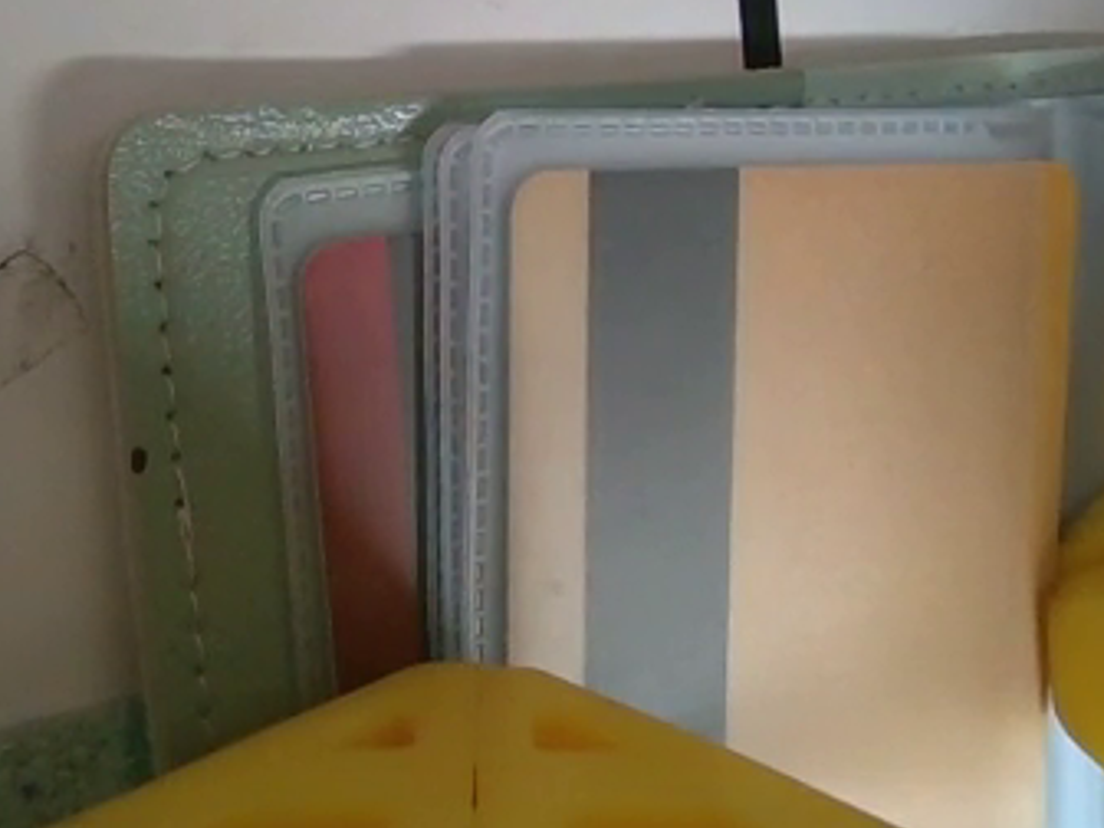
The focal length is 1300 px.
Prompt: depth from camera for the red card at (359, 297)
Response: About 3.6 in.

